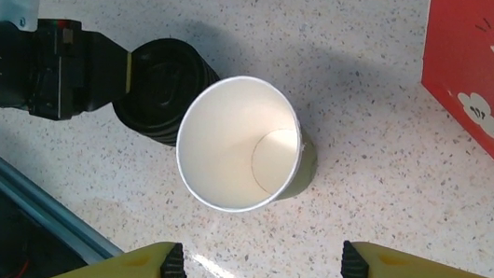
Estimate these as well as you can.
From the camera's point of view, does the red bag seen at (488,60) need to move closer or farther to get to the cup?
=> farther
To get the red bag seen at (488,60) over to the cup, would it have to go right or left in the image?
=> left
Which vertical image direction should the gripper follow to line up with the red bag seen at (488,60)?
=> up
